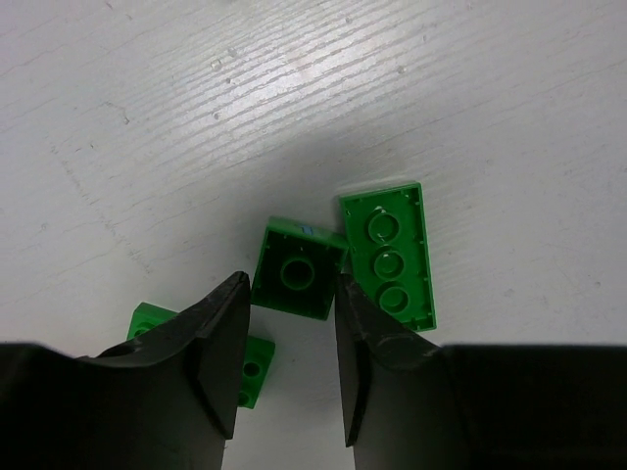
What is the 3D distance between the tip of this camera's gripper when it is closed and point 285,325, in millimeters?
36

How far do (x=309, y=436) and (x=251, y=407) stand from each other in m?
0.038

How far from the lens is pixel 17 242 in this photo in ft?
0.537

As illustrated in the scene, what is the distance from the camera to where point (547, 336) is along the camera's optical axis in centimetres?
18.1

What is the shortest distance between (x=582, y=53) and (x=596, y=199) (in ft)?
0.196

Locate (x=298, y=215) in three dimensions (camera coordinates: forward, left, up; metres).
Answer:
(0.163, 0.003, 0.010)

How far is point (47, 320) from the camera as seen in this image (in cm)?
17.4

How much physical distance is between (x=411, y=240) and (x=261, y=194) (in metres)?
0.066

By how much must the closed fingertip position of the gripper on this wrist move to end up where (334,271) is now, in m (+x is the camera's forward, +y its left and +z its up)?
(0.000, -0.016, 0.004)

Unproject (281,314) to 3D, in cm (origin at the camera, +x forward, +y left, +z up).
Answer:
(17.5, 1.1, -3.5)

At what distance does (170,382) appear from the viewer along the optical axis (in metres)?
0.063

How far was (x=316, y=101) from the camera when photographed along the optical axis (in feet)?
0.494

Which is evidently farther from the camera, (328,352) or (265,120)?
(328,352)

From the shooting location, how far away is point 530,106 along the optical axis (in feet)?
0.500

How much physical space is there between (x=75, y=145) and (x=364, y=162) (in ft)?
0.383

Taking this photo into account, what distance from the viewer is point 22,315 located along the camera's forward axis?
173 millimetres

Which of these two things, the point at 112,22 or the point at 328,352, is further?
the point at 328,352

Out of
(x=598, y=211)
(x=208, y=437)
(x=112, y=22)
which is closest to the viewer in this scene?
(x=208, y=437)

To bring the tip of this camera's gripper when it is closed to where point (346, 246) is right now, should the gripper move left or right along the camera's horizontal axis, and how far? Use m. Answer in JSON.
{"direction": "right", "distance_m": 0.021}

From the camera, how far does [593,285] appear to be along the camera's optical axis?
174 mm

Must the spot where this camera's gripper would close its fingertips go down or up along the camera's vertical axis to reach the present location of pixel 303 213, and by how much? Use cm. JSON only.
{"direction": "up", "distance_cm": 2.7}

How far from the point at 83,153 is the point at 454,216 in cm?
15.6

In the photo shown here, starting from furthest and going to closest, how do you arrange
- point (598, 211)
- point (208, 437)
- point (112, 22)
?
point (598, 211) → point (112, 22) → point (208, 437)

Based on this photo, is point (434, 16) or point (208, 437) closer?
point (208, 437)

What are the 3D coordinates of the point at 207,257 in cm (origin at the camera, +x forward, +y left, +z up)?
(16.7, 4.3, -0.8)

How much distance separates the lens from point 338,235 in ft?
0.524

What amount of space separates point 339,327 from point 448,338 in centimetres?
8.1
